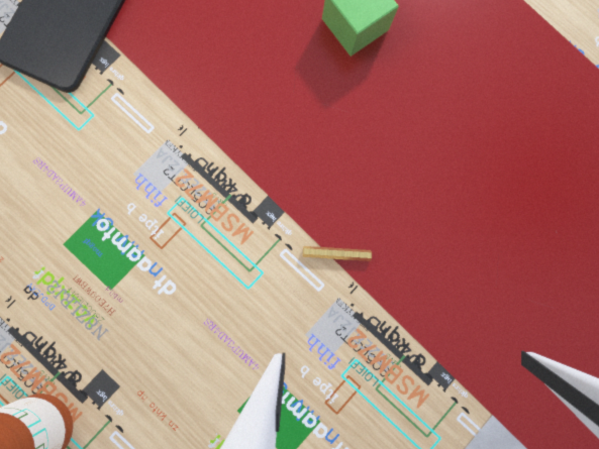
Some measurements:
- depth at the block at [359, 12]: 39 cm
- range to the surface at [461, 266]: 41 cm
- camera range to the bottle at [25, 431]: 32 cm
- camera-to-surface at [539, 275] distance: 41 cm
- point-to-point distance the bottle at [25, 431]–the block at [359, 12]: 35 cm
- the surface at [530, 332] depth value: 41 cm
